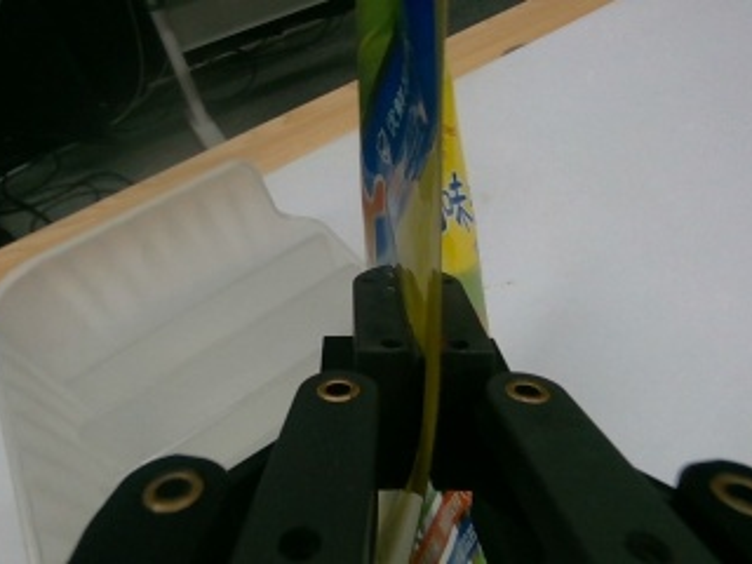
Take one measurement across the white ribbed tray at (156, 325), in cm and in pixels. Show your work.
Real size: about 15.6 cm
Opposite edges: (5, 434), (341, 245)
Size in the image = sqrt((341 - 5)^2 + (434 - 245)^2) = 386 px
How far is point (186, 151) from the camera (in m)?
1.59
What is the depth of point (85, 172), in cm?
160.2
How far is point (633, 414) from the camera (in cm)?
22.4
